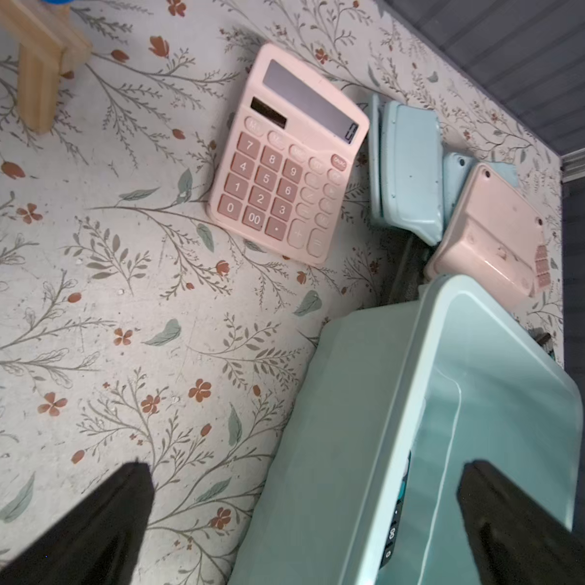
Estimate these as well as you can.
<question>Teleop check — nudging the hand 10 cm forward, would it still be short of the pink calculator seen at 284,156?</question>
<answer>Yes.</answer>
<question>Sideways adjustment for the mint-green storage box seen at 340,405? In centimeters, please.</question>
<answer>Right 2.8 cm.</answer>
<question>Along the approach direction, how far is the mint-green storage box seen at 340,405 past the fingertips? In centimeters, please.</question>
<answer>10.9 cm.</answer>
